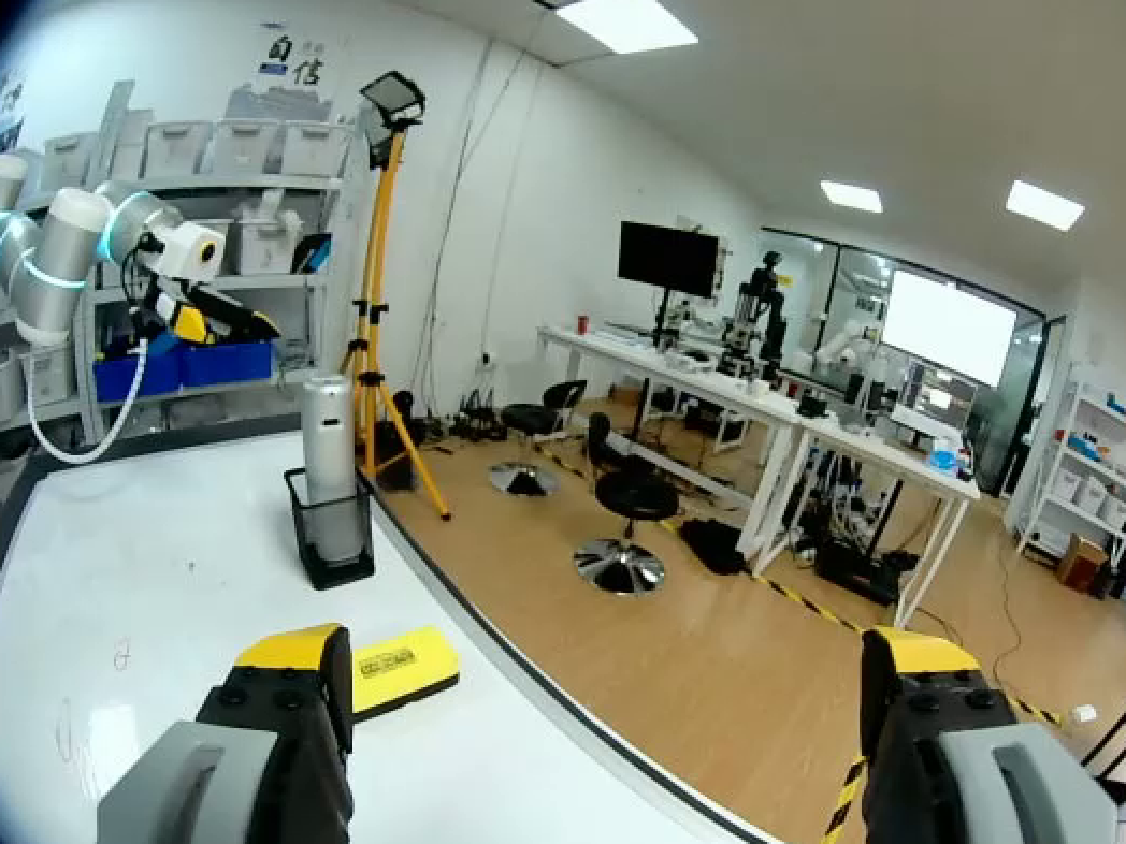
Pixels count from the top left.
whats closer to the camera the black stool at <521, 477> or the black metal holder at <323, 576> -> The black metal holder, I think.
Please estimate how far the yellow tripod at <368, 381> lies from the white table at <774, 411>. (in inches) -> About 65.4 inches, straight-line.
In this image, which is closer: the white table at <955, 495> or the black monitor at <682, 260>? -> The nearer one is the white table.
